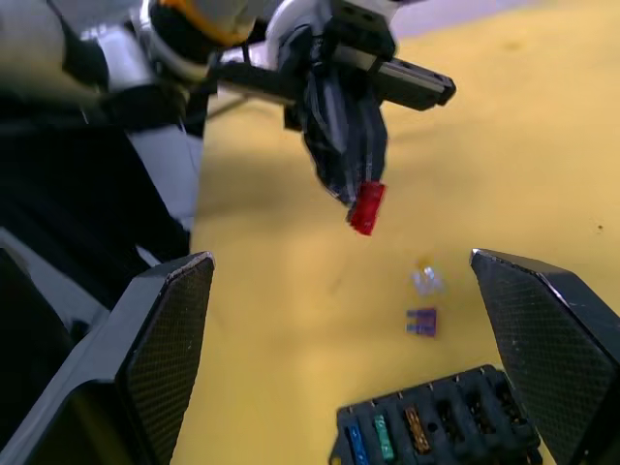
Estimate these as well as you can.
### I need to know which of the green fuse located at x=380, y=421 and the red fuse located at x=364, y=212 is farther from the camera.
the green fuse

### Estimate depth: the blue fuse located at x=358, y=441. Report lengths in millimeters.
186 mm

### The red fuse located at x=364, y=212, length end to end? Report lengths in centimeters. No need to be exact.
2 cm

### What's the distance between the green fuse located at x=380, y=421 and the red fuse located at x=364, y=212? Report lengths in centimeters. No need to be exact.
12 cm

